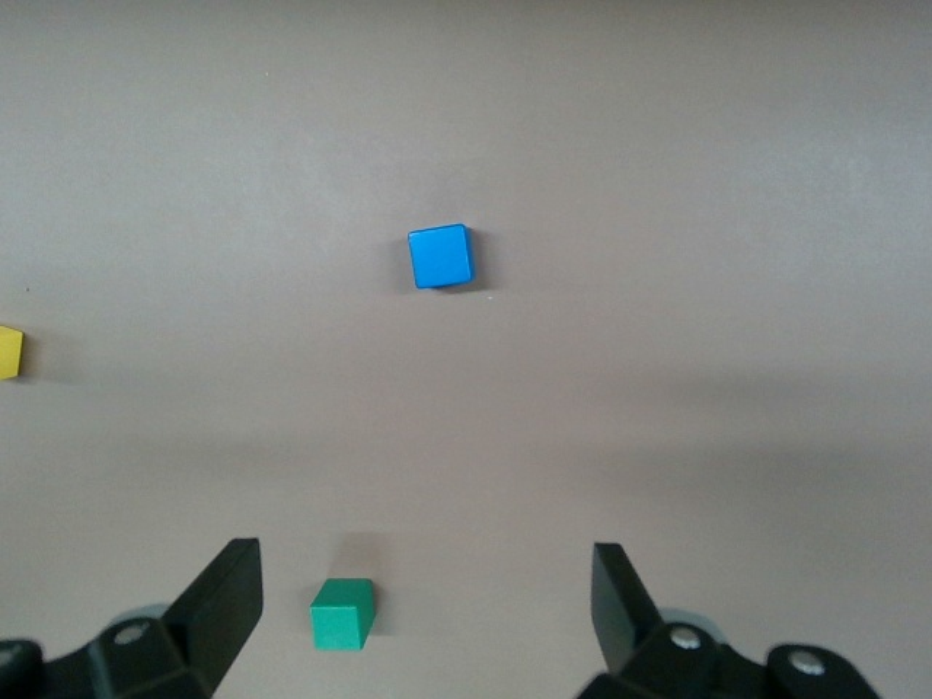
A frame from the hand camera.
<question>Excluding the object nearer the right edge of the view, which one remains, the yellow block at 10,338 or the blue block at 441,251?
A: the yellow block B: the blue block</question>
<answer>A</answer>
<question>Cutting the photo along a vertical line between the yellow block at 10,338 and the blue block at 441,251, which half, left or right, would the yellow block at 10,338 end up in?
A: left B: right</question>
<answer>A</answer>
